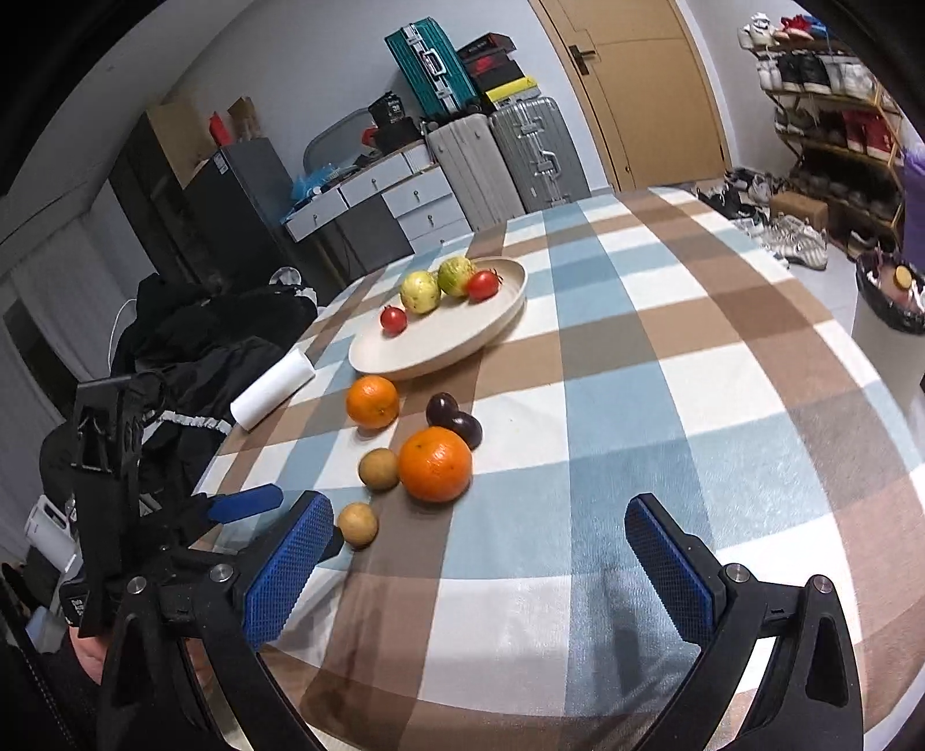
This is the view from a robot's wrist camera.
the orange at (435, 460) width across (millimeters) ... 40
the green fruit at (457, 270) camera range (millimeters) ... 357
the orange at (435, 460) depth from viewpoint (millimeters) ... 180
